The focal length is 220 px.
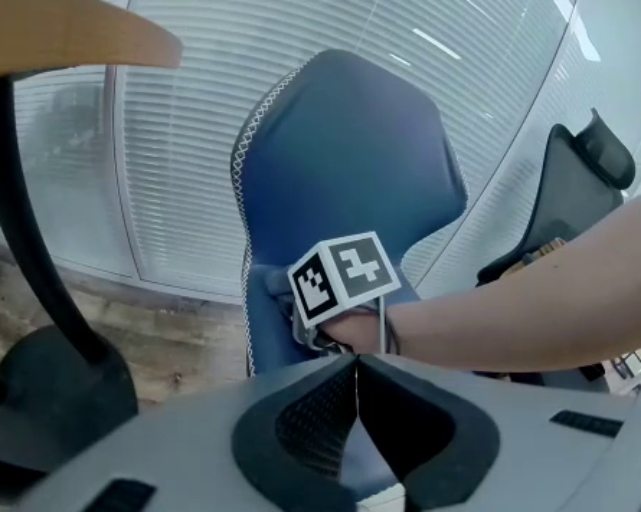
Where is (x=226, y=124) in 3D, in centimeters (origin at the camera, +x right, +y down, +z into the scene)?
(-22.1, -29.8, 44.0)

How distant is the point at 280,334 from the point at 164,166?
0.513 metres

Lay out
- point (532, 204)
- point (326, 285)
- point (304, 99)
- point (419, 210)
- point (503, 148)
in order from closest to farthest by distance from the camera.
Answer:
1. point (326, 285)
2. point (304, 99)
3. point (419, 210)
4. point (503, 148)
5. point (532, 204)

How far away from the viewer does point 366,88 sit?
0.933ft

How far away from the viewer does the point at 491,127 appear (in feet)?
1.420

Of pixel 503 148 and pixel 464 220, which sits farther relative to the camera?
pixel 464 220

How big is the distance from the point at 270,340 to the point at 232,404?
0.262 metres

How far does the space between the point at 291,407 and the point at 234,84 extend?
555mm

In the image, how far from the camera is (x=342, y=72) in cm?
26.6

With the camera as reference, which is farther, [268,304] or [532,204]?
[532,204]

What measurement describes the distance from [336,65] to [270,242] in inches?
11.93

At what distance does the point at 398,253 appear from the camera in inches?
19.11

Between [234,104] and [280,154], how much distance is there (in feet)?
0.925

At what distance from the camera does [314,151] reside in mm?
293

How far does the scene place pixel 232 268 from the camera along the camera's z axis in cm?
70.6

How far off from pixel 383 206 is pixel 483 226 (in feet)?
1.782

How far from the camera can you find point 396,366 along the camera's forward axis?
0.088m

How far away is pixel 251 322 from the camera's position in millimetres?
326

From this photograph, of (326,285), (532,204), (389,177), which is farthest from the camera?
(532,204)

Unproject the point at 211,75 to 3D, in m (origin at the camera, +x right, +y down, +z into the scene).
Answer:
(-0.245, -0.378, 0.362)

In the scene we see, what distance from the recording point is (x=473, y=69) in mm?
344

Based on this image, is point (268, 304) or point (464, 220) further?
point (464, 220)

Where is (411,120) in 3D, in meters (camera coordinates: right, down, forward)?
(0.157, -0.246, 0.327)
